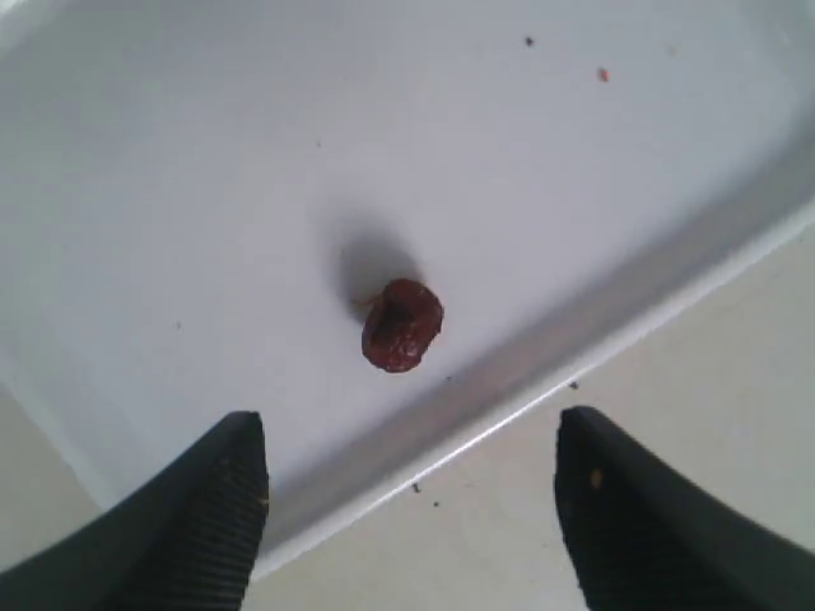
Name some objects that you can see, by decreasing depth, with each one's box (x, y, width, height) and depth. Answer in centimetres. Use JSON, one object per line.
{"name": "white tray", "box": [0, 0, 815, 574], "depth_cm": 19.1}
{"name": "dark red dried fruit", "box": [362, 279, 81, 94], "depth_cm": 17.8}

